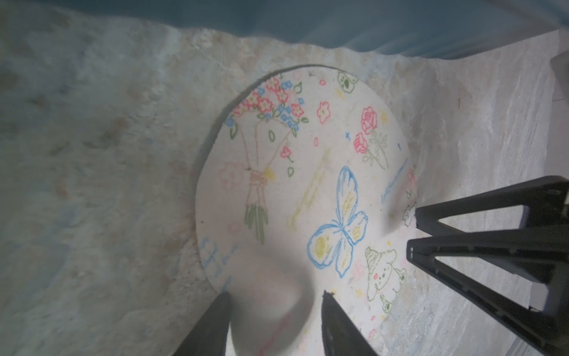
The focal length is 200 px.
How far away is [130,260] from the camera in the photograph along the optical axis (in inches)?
2.94

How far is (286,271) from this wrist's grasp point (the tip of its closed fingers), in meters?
0.01

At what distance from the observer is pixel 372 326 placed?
15.2 centimetres

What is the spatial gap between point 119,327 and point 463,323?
0.34 m

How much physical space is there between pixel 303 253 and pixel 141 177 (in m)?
0.08

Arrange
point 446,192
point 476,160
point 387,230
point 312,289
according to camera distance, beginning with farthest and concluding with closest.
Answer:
point 476,160, point 446,192, point 387,230, point 312,289

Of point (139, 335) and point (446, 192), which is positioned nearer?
point (139, 335)

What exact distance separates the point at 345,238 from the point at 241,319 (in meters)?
0.07

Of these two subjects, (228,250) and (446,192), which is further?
(446,192)

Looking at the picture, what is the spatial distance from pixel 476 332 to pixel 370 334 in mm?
237

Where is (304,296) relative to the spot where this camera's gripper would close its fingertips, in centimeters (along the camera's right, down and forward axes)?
(1.5, 1.1, 2.0)

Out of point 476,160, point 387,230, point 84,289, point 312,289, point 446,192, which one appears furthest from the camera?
point 476,160

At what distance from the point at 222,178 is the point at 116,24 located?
0.196 ft

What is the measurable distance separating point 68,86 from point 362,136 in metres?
0.13

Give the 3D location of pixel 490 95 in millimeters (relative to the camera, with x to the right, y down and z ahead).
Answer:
(225, -87, 211)

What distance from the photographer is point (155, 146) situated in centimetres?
7.5

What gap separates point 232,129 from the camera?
0.09 metres

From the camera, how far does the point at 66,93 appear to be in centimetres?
6.2

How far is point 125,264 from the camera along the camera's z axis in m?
0.07

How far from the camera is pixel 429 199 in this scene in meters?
0.17

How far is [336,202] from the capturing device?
0.388 feet

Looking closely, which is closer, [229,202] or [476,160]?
[229,202]

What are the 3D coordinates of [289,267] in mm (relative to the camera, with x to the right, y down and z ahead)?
(6, 43, 108)

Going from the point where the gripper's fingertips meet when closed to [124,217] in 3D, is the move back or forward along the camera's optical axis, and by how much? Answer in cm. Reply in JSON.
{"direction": "back", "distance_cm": 2.3}

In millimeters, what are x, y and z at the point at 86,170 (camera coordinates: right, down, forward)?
(-65, -4, 67)

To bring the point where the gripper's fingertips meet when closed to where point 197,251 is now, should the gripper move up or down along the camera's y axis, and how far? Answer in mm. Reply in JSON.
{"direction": "up", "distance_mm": 23}

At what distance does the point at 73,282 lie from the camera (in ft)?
0.22
